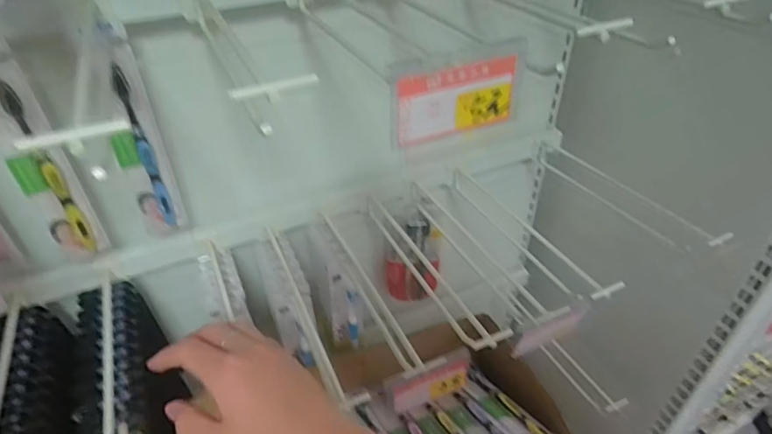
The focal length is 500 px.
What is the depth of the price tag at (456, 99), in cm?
26.2
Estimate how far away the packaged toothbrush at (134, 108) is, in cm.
48.0
